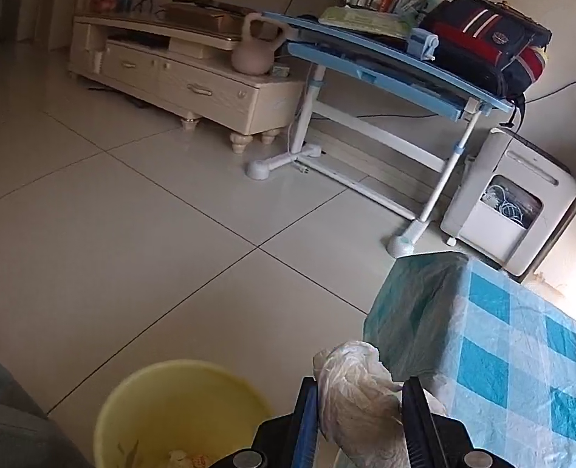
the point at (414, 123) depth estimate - 137 cm
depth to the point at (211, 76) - 137 cm
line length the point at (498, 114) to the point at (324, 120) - 76 cm
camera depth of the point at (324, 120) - 160 cm
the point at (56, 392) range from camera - 55 cm
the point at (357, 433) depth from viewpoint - 10 cm
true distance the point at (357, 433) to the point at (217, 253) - 89 cm
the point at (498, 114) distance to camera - 106 cm
